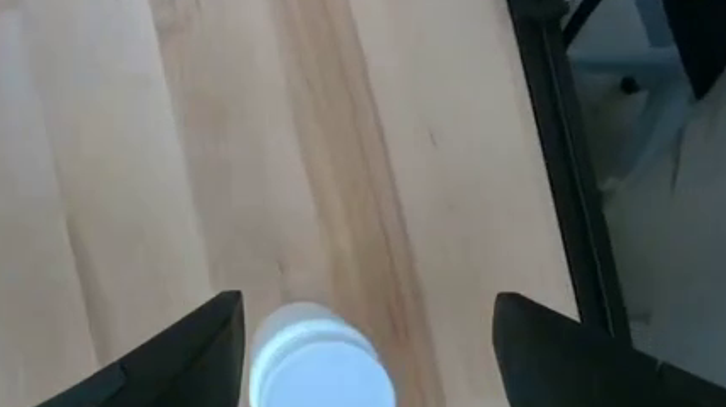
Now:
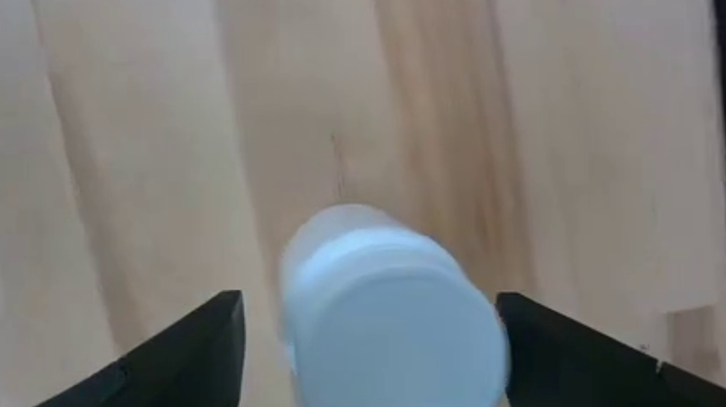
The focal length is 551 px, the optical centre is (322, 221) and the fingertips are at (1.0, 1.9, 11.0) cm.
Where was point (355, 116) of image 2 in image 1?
[293, 240]
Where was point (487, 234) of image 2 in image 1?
[397, 326]
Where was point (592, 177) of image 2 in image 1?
[471, 279]
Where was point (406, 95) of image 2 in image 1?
[329, 223]
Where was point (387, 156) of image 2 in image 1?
[318, 268]
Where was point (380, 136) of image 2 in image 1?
[312, 254]
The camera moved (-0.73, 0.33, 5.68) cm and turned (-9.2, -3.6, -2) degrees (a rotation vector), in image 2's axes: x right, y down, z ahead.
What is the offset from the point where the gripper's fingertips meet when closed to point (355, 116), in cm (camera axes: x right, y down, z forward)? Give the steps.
Same point in image 1: (293, 240)
Lens distortion: small
Corrected for the turn = (293, 240) rotated by (9.2, 3.6, 2) degrees = (329, 151)
Parallax in y = 151 - 116 = 35 px
Pixels from centre = 151 - 221 = -70 px
Depth = (focal length * move down - pixels from centre * move ahead) / parallax = (551 * 0.33 - (-70) * 5.68) / 35 = (181.83 - (-397.6)) / 35 = 579.43 / 35 = 16.6 cm
Right of the camera = (x - centre x) * depth / focal length = (355 - 322) * 16.6 / 551 = 1.0 cm
Down from the camera = (y - centre y) * depth / focal length = (116 - 221) * 16.6 / 551 = -3.2 cm
From the fingertips = (right, down, depth) - fingertips = (1.0, -3.2, 16.6) - (1.0, 1.9, 11.0) = (0.0, -5.1, 5.6) cm
Would closing now pinch that exact spot? no
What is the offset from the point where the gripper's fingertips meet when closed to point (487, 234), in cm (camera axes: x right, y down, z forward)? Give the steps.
Same point in image 1: (397, 326)
Lens distortion: small
Corrected for the turn = (397, 326) rotated by (9.2, 3.6, 2) degrees = (429, 240)
Parallax in x = 429 - 487 = -58 px
Pixels from centre = 429 - 322 = 107 px
Depth = (focal length * move right - pixels from centre * move ahead) / parallax = (551 * (-0.73) - 107 * 5.68) / (-58) = (-402.23 - 607.76) / (-58) = -1009.99 / (-58) = 17.4 cm
Right of the camera = (x - centre x) * depth / focal length = (487 - 322) * 17.4 / 551 = 5.2 cm
Down from the camera = (y - centre y) * depth / focal length = (234 - 221) * 17.4 / 551 = 0.4 cm
From the fingertips = (right, down, depth) - fingertips = (5.2, 0.4, 17.4) - (1.0, 1.9, 11.0) = (4.2, -1.5, 6.4) cm
Would closing now pinch that exact spot? no
